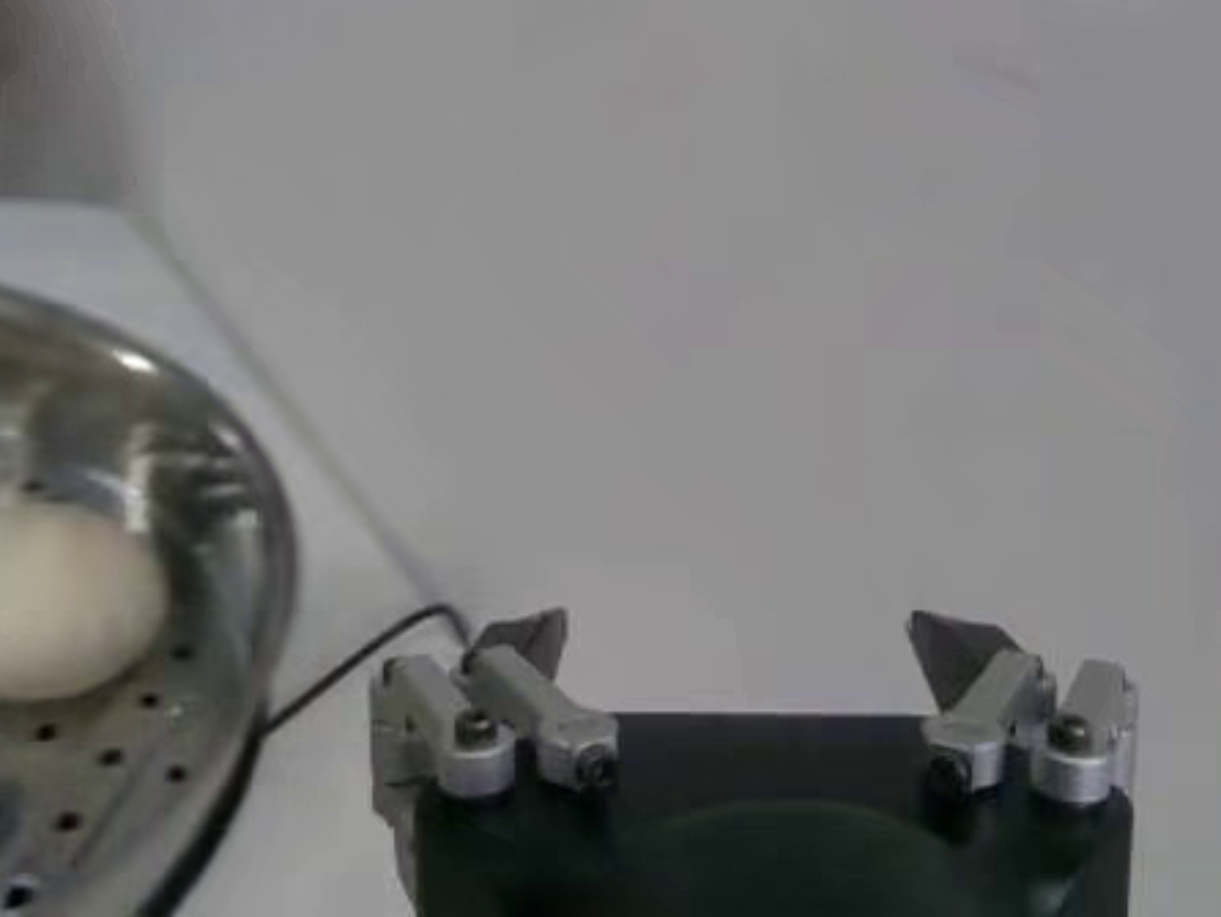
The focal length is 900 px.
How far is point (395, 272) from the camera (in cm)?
60.6
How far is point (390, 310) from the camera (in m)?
0.615
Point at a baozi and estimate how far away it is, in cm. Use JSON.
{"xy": [34, 592], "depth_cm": 29.8}
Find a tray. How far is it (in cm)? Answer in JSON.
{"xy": [168, 499], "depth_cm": 37.0}
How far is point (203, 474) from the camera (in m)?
0.350
